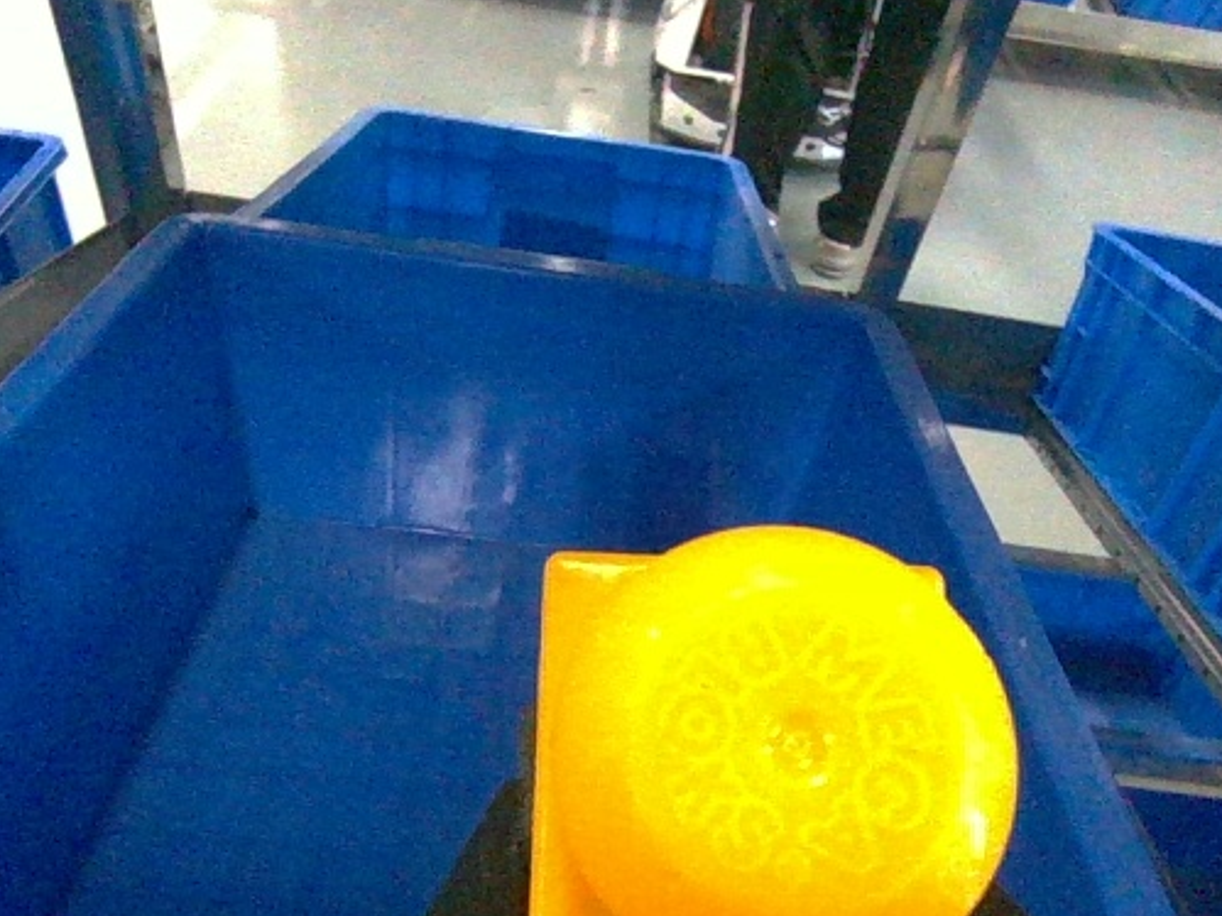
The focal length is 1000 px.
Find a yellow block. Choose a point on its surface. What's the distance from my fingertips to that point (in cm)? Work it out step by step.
Where the fingertips would meet: at (690, 819), depth ~ 10.0 cm
Yellow block: at (775, 758), depth ~ 6.3 cm
Ahead = object depth - fingertip depth = 6.3 - 10.0 = -3.7 cm
Right of the fingertips ~ 0.2 cm
Down from the fingertips ~ -1.2 cm
Total distance = sqrt(ahead**2 + right**2 + down**2) = sqrt((-3.7)**2 + 0.2**2 + (-1.2)**2) = 3.9 cm
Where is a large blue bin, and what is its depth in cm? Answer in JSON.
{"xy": [167, 672], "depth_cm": 46.6}
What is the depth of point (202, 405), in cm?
49.1
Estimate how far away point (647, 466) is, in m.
0.553
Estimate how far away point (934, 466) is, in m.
0.399
